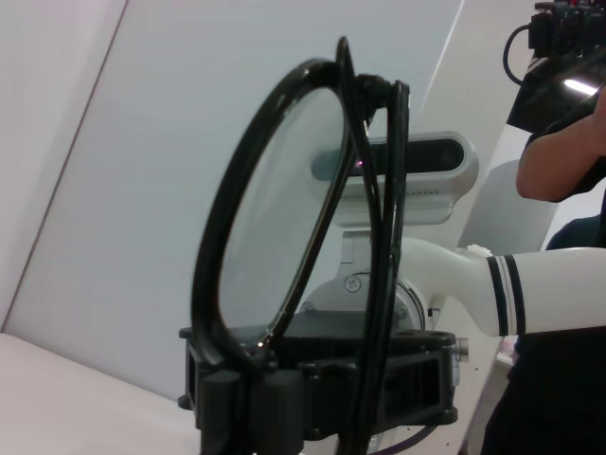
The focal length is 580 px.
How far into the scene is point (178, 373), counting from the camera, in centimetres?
Roughly 71.6 centimetres from the viewpoint.
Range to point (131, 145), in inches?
I'd estimate 28.2 inches.
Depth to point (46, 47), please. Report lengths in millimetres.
595 millimetres.
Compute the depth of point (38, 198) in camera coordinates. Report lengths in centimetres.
That's 69.0 centimetres.
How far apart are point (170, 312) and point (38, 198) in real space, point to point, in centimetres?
Somewhere around 20.7 centimetres.
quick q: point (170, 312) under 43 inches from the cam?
Yes.
